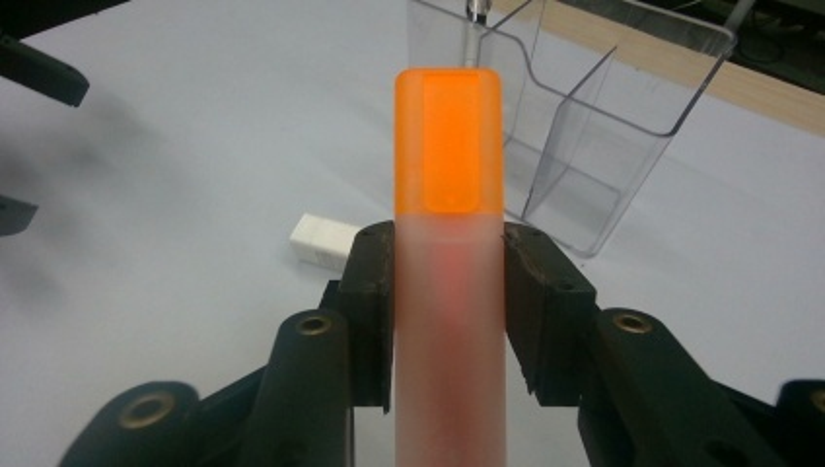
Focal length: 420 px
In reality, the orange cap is two centimetres wide.
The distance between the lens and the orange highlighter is eight centimetres.
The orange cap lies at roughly nine centimetres from the camera.
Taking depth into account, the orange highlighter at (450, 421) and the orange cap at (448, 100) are six centimetres apart.
